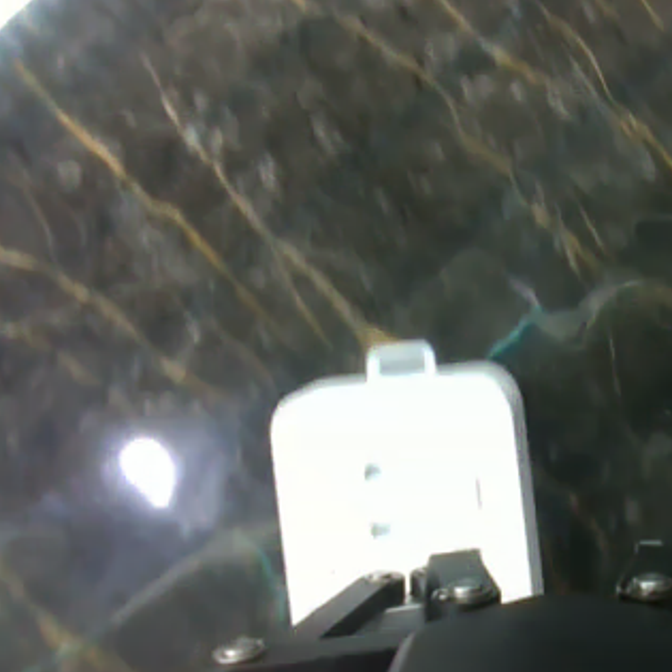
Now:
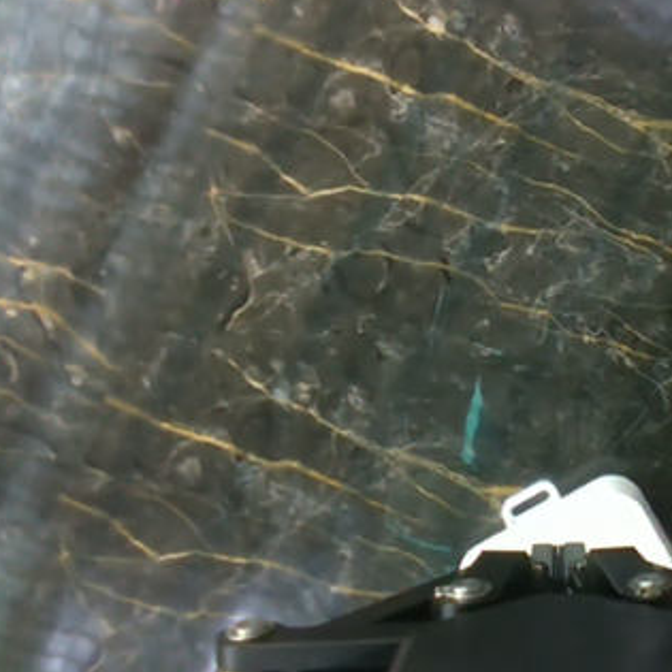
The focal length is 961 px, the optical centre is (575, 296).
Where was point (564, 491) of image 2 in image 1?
[442, 366]
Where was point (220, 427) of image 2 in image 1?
[116, 139]
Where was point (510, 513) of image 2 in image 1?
[378, 367]
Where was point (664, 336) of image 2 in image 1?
[621, 248]
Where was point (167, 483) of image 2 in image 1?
[41, 177]
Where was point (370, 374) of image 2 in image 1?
[293, 153]
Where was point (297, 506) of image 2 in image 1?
[162, 263]
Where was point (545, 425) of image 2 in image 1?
[455, 289]
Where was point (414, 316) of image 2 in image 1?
[367, 113]
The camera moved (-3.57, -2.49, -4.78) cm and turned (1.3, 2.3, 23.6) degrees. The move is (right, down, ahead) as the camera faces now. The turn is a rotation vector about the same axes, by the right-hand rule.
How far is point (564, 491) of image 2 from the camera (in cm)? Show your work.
Same point in image 1: (442, 366)
Lens distortion: small
Corrected for the turn = (442, 366) rotated by (-1.3, -2.3, -23.6) degrees = (447, 444)
Shift in x = 447 - 564 = -117 px
Pixels from centre = 447 - 575 = -128 px
Depth = (focal length * move right - pixels from centre * move ahead) / shift = (961 * (-3.57) - (-128) * (-4.78)) / (-117) = (-3430.77 - 611.84) / (-117) = -4042.61 / (-117) = 34.6 cm
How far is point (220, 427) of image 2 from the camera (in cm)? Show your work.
Same point in image 1: (116, 139)
Lens distortion: small
Corrected for the turn = (116, 139) rotated by (-1.3, -2.3, -23.6) degrees = (48, 366)
Shift in x = 48 - 220 = -172 px
Pixels from centre = 48 - 575 = -527 px
Depth = (focal length * move right - pixels from centre * move ahead) / shift = (961 * (-3.57) - (-527) * (-4.78)) / (-172) = (-3430.77 - 2519.06) / (-172) = -5949.83 / (-172) = 34.6 cm
